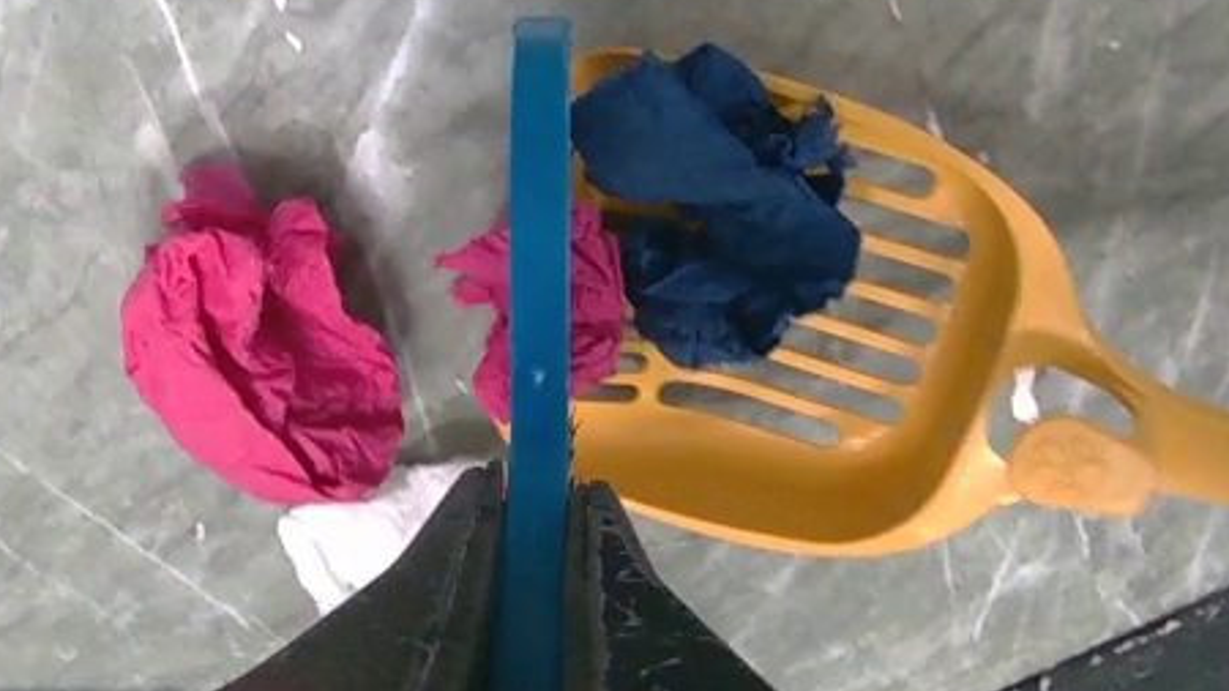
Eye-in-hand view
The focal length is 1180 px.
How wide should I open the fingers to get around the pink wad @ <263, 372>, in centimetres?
4.2

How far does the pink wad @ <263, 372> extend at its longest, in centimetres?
6.6

